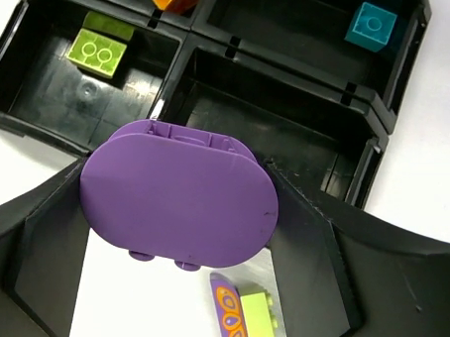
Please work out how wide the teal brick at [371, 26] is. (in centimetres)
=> 3.6
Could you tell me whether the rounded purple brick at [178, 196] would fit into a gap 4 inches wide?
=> yes
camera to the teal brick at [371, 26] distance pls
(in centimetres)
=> 35.2
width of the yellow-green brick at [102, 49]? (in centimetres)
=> 4.6
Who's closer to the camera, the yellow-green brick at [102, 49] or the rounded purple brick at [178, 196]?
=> rounded purple brick
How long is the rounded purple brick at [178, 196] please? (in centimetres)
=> 6.0
